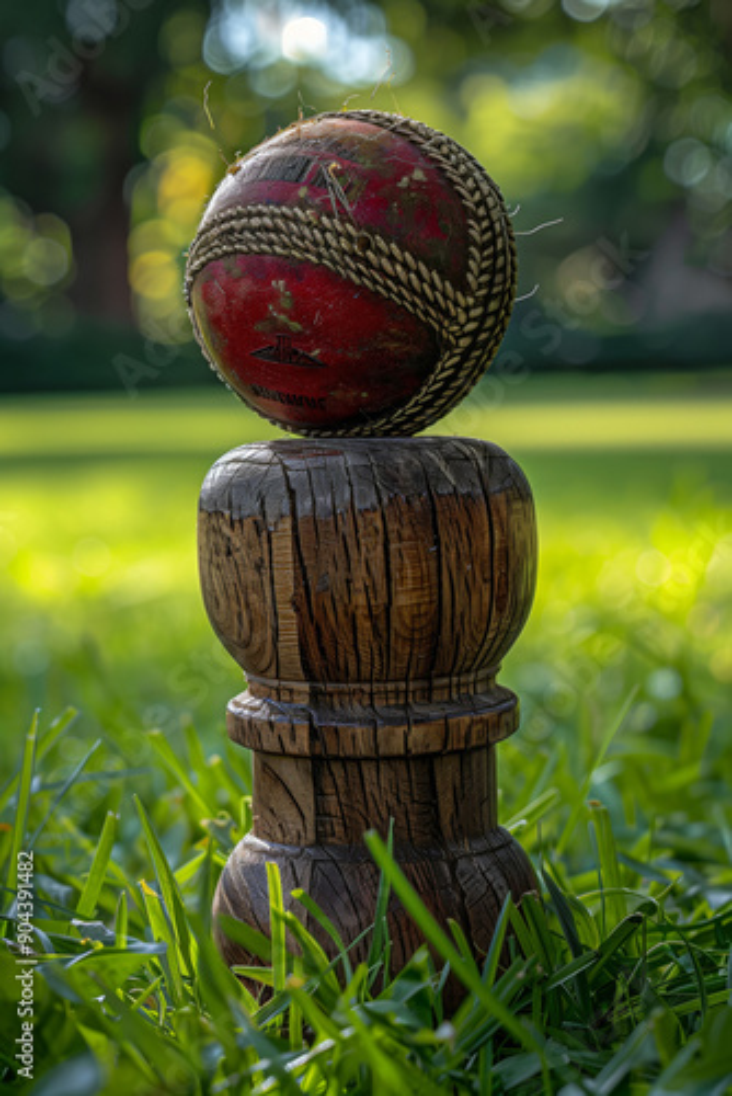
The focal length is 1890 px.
Depth estimate for the grass blade at (x=97, y=869), please. Measure in millimetres. Approx. 419 mm
How far off is the wooden post top at (x=367, y=568) from whoever took this picture? Measure in millimetres. Approx. 402 mm
Estimate the distance from the camera to the red cricket ball at (x=353, y=277). Measure in millimetres. Approx. 404 mm
